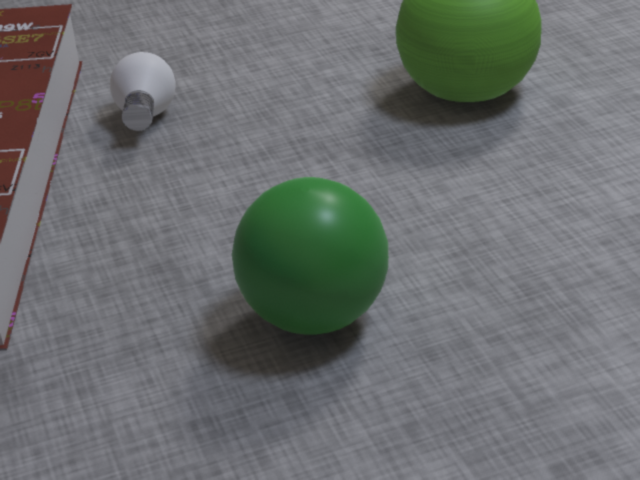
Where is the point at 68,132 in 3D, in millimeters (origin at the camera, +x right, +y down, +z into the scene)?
(-119, -51, 612)

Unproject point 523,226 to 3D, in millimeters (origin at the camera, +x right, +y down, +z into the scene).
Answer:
(83, -5, 525)

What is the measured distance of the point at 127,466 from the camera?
426 mm

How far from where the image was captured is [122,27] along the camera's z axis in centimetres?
70.3

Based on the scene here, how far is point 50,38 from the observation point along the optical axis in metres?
0.621

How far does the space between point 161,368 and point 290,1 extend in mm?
312

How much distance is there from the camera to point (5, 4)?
73.8cm

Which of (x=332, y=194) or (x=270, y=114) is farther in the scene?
(x=270, y=114)

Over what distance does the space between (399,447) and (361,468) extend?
15mm

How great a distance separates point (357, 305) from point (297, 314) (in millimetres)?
22

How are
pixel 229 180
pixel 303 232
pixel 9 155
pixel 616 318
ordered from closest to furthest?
pixel 303 232
pixel 616 318
pixel 9 155
pixel 229 180

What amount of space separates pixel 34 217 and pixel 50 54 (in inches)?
3.91

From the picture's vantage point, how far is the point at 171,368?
1.526 ft

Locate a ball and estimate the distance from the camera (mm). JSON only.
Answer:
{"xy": [310, 255], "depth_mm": 440}

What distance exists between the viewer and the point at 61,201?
1.844 ft

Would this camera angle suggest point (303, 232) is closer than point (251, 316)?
Yes

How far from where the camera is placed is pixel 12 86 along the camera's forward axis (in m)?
0.582

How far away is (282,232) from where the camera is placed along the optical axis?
1.452 feet
